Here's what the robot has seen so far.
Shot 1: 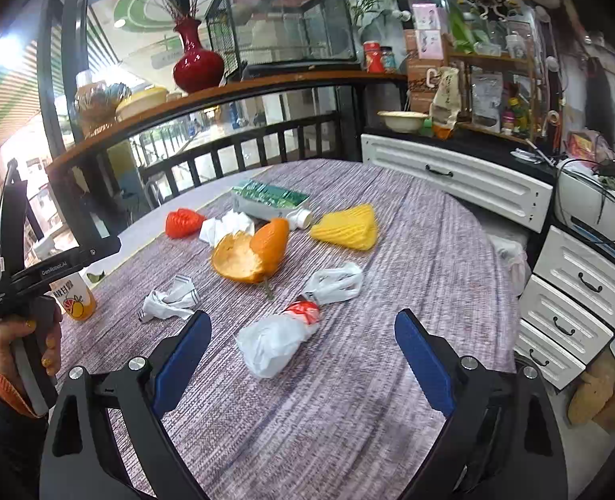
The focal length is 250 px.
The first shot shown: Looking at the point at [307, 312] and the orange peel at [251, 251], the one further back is the orange peel at [251, 251].
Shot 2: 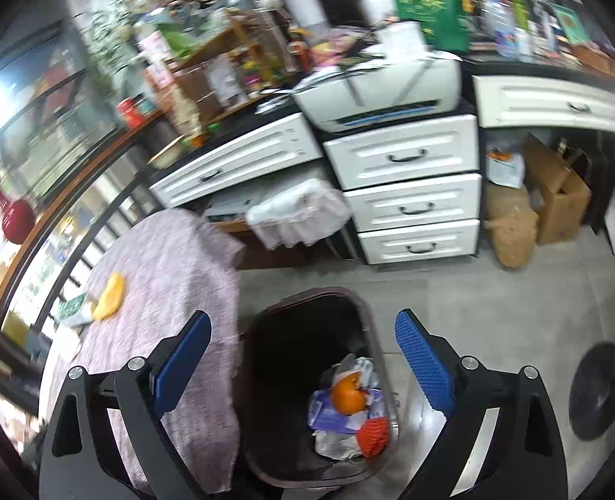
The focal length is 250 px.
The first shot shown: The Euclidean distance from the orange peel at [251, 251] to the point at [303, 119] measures 1.405 m.
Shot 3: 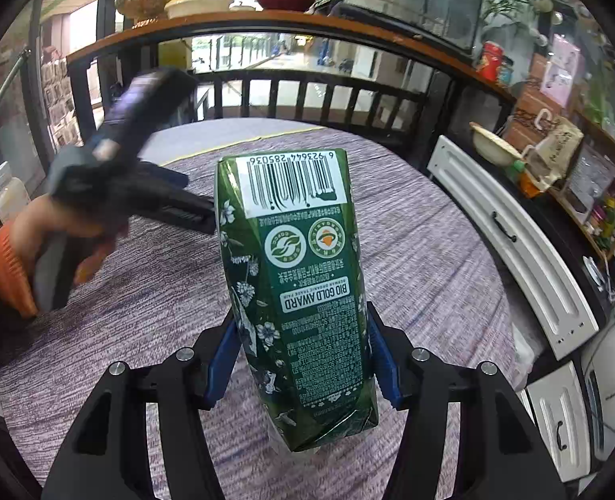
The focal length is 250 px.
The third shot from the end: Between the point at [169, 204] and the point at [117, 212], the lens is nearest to the point at [169, 204].
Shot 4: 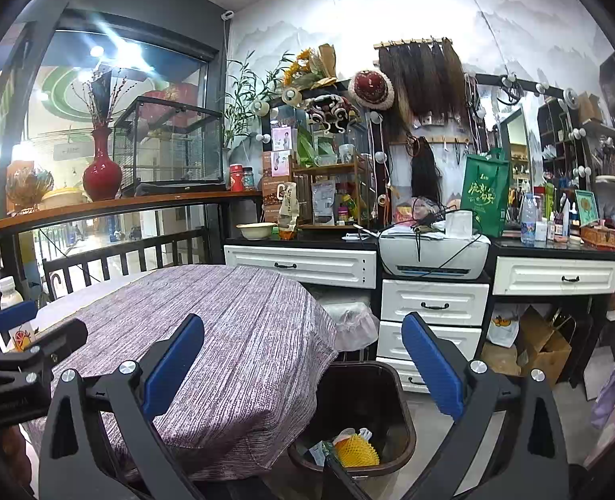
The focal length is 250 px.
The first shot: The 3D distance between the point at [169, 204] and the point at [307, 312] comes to 0.590 m.
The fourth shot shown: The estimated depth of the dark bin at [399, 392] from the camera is 0.406 m.
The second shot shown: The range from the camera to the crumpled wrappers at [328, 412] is 0.431 m.
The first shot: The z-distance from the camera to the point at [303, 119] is 1.408 m.
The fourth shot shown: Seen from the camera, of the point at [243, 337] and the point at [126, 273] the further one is the point at [126, 273].
